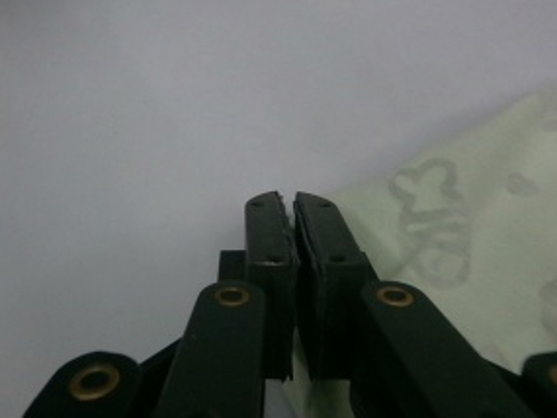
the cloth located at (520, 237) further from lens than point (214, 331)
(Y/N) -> Y
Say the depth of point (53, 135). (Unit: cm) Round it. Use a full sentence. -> Point (53, 135) lies at roughly 13 centimetres from the camera.
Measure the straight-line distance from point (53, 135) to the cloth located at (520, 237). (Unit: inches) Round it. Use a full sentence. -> The Euclidean distance from point (53, 135) to the cloth located at (520, 237) measures 5 inches.
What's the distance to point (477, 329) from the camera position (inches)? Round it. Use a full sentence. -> The distance between the lens and point (477, 329) is 4 inches.
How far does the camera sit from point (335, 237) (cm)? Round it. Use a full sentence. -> The camera sees point (335, 237) at a depth of 8 centimetres.
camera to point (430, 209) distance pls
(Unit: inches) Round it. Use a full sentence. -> In camera coordinates, point (430, 209) has a depth of 4 inches.
